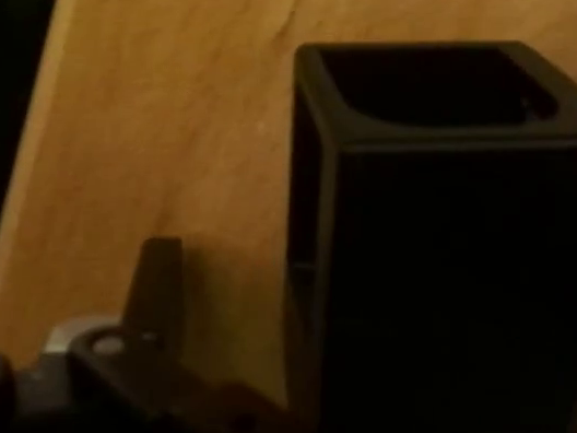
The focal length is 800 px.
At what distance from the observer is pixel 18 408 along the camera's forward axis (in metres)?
0.108

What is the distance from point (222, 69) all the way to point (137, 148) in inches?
0.89

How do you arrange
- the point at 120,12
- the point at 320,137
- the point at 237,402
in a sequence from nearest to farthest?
the point at 237,402
the point at 320,137
the point at 120,12

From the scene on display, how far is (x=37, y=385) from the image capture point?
114 millimetres

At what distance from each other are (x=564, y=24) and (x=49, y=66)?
9.6 cm

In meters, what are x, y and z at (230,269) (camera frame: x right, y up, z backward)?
(-0.012, -0.011, -0.169)

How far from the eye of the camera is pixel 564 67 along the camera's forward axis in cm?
15.7

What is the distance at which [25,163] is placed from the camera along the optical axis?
15.0cm

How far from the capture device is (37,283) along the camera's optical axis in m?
0.164

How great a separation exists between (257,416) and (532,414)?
2.39 inches

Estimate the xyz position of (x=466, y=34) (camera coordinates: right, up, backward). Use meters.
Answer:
(0.033, 0.034, -0.150)

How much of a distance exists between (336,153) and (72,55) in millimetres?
58

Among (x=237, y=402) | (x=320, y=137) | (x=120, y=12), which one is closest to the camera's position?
(x=237, y=402)

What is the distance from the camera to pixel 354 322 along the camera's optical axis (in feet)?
0.401

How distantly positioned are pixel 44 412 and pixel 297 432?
3.8cm

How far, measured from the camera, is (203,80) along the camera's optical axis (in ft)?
0.482

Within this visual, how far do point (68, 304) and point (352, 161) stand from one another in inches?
3.30

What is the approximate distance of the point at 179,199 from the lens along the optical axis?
15.9 cm

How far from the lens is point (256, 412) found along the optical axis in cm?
9.5

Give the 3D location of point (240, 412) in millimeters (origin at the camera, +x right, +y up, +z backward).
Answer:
(-6, -23, -95)

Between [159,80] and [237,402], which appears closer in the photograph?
[237,402]

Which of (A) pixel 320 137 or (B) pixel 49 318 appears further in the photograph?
(B) pixel 49 318

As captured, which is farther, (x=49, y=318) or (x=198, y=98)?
(x=49, y=318)
